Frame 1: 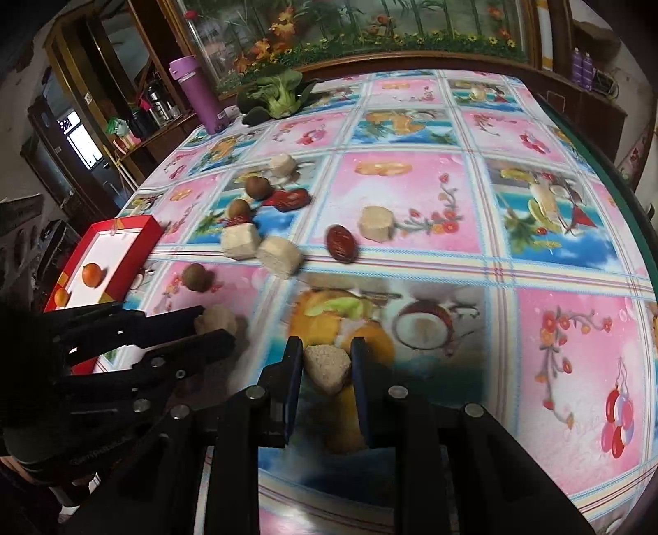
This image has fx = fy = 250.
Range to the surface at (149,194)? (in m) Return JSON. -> {"result_m": 0.37}
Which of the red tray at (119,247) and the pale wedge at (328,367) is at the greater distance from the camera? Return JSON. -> {"result": "red tray"}
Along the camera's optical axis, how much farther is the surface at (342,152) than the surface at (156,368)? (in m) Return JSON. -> {"result_m": 0.15}
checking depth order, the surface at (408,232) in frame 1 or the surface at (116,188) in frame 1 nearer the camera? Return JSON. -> {"result": "surface at (408,232) in frame 1"}
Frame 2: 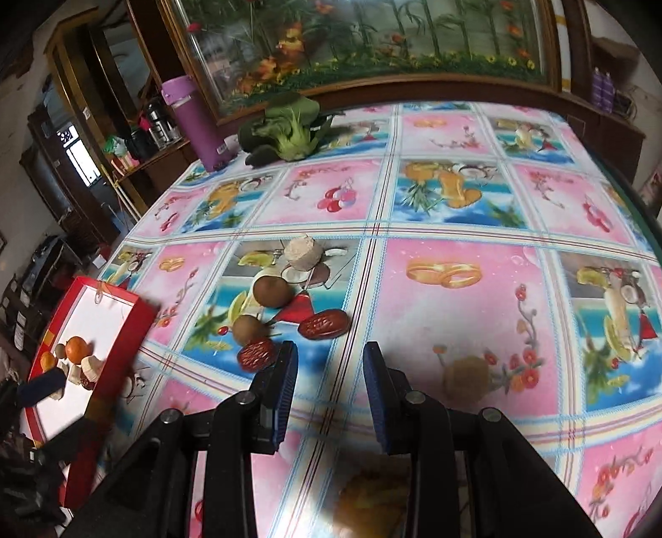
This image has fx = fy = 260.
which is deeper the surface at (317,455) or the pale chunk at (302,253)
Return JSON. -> {"result": "pale chunk at (302,253)"}
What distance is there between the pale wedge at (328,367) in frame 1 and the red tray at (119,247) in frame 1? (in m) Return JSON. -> {"result_m": 0.35}
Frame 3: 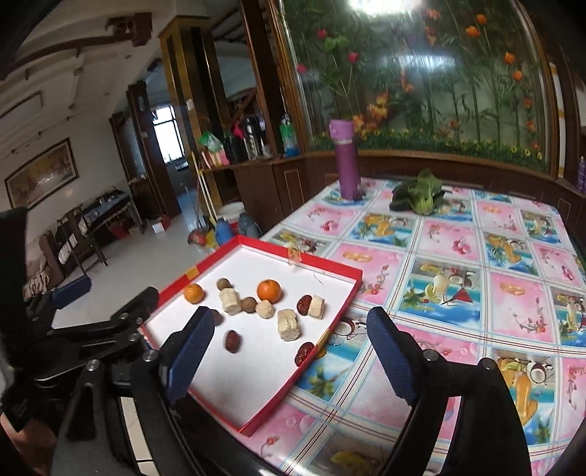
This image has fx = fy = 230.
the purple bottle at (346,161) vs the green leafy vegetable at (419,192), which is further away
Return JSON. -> {"result": "purple bottle"}
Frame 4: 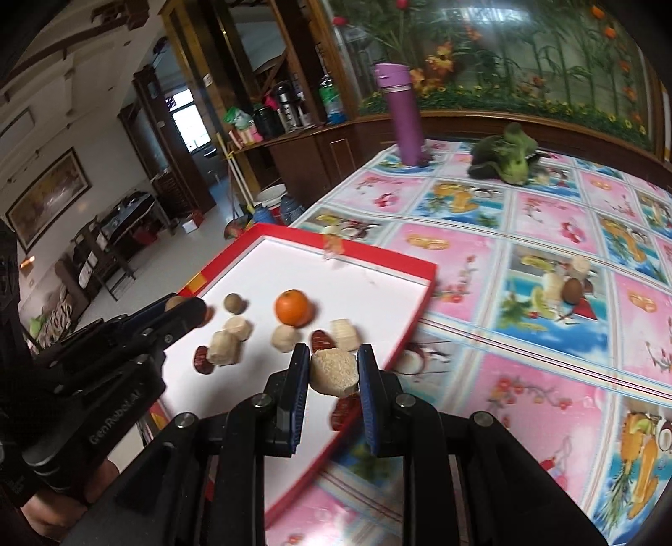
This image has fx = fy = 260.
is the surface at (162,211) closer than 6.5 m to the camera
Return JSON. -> {"result": true}
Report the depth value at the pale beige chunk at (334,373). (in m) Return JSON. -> {"result_m": 0.11}
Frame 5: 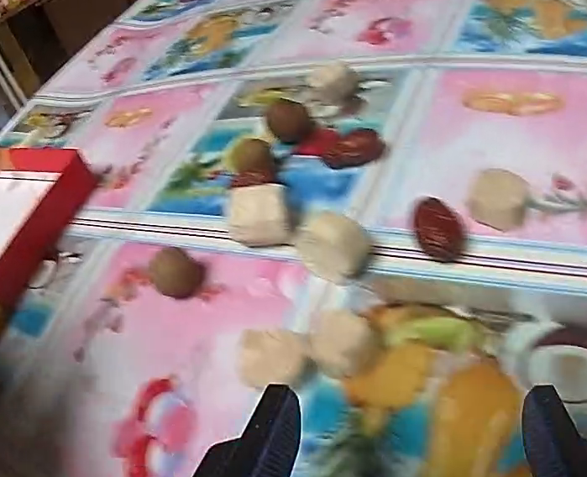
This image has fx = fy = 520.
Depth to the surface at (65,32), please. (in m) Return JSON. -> {"result_m": 1.59}
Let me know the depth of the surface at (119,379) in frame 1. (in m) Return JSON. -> {"result_m": 0.07}
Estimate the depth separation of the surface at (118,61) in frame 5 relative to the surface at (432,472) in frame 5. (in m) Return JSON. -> {"result_m": 0.36}
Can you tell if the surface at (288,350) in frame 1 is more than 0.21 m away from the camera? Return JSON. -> {"result": false}
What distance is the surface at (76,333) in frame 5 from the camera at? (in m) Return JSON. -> {"result_m": 0.24}
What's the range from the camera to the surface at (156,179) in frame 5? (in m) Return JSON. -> {"result_m": 0.30}
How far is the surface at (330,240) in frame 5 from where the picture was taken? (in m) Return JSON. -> {"result_m": 0.19}
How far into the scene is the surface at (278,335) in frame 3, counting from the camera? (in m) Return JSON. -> {"result_m": 0.26}
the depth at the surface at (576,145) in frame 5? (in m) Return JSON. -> {"result_m": 0.21}
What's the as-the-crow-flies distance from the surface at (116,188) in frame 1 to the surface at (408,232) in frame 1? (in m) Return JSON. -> {"result_m": 4.20}
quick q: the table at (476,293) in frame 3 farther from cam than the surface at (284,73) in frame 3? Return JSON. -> {"result": false}
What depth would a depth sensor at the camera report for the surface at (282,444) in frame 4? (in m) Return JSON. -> {"result_m": 0.06}
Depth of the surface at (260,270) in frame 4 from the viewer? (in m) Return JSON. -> {"result_m": 0.31}
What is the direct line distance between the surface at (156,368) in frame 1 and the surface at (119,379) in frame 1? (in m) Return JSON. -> {"result_m": 0.02}
